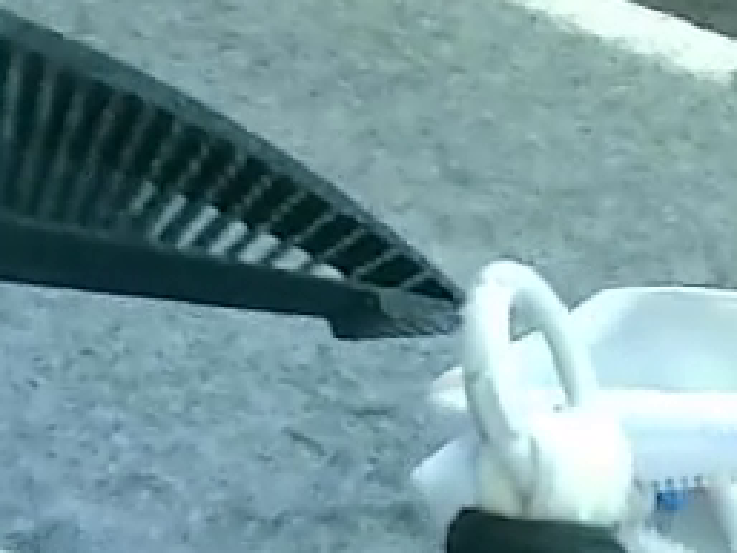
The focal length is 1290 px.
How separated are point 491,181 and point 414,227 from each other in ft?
0.10

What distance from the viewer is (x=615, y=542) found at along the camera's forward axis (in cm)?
11.3

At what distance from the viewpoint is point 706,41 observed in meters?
0.45

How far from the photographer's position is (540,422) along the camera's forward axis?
0.11 meters

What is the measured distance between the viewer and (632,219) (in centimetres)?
38.0

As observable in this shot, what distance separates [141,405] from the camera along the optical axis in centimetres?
33.5

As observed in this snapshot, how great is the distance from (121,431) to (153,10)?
18.3 cm

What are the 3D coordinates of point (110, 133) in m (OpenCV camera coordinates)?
(-0.027, -0.015, 0.148)

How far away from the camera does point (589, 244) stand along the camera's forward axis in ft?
1.22

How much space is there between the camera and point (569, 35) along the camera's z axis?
44.7 cm

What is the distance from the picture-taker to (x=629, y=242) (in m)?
0.37

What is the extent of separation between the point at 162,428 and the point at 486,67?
175mm

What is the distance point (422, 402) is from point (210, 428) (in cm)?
5.2

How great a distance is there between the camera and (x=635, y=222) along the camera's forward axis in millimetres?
378

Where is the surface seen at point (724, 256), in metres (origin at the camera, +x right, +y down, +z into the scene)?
(0.103, -0.006, 0.367)

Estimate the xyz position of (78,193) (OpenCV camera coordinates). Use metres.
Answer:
(-0.030, -0.009, 0.147)
